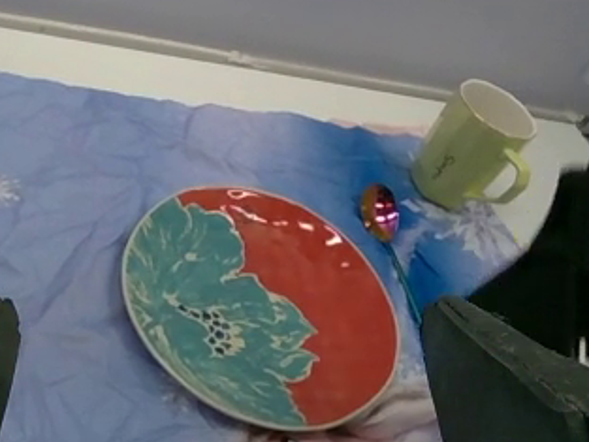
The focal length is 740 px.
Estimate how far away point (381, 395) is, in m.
0.51
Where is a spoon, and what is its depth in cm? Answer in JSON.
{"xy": [379, 204], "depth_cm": 66.9}
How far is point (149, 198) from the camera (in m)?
0.58
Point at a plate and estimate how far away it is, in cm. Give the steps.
Pixel: (256, 305)
Endpoints: (157, 205), (363, 411)
Apparent span = sqrt((363 - 157)**2 + (411 - 205)**2) = 291 px
True span ~ 21.2 cm
Depth = focal length * true span / apparent span = 740 * 21.2 / 291 = 53.9 cm
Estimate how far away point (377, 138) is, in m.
0.76
